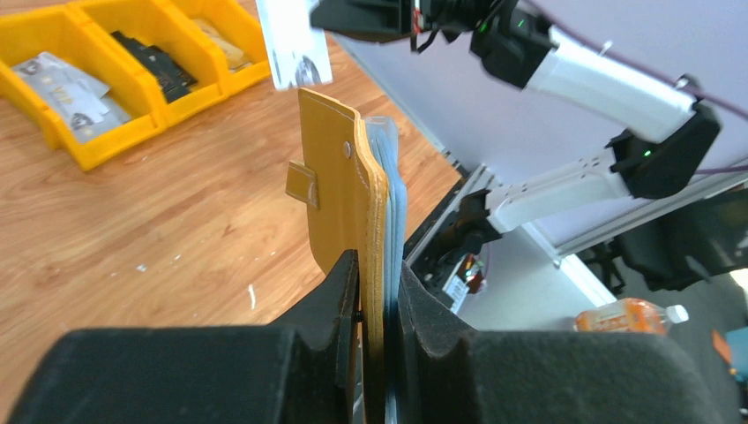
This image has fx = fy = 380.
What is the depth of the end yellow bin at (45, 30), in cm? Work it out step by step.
Actual size ≈ 12.9 cm
Opposite edges: (38, 124), (105, 45)
Size in the image = √((105 − 38)² + (124 − 45)²) = 104 px
Depth = focal length × actual size ÷ size in the image = 380 × 12.9 ÷ 104 = 47.1 cm
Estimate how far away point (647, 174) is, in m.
0.46
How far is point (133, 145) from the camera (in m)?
0.52
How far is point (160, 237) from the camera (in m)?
0.49
